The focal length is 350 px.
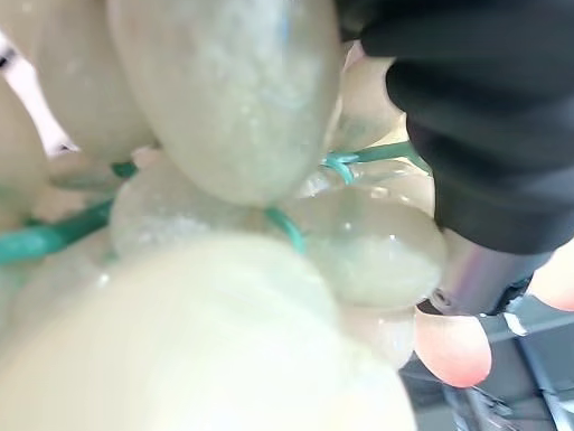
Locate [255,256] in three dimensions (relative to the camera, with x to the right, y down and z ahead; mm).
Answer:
(-6, 8, 65)

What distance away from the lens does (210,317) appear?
0.060m

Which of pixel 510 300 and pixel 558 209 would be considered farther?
pixel 510 300

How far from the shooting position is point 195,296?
0.061m

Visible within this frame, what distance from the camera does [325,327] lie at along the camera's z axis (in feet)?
0.223

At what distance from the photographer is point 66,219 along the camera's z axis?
0.062m

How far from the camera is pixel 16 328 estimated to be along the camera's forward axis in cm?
5.4

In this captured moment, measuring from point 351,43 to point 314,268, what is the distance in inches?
1.74

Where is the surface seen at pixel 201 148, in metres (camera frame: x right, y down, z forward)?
(-0.015, -0.012, 0.061)

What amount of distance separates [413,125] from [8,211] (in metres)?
0.075

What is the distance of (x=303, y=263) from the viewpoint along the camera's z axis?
0.068 meters

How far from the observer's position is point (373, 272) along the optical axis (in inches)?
2.71

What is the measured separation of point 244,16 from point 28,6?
42 mm

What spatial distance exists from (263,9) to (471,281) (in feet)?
0.213

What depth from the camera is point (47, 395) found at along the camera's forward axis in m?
0.052

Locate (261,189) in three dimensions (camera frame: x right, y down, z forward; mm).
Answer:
(-5, -5, 67)

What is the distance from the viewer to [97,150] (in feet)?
0.224

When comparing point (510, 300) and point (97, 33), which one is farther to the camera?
point (510, 300)

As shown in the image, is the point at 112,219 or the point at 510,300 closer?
the point at 112,219

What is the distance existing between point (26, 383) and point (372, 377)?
0.195 feet
